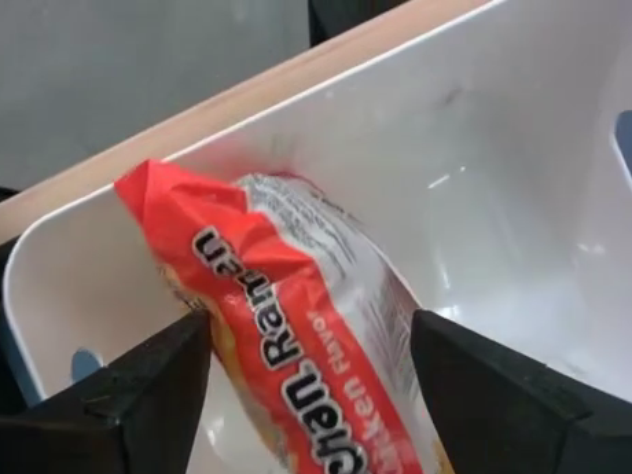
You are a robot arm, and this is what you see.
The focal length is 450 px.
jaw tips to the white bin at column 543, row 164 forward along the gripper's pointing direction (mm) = 90
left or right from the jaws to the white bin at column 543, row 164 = right
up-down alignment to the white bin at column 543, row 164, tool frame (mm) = up 27
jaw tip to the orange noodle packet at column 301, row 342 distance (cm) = 1.4
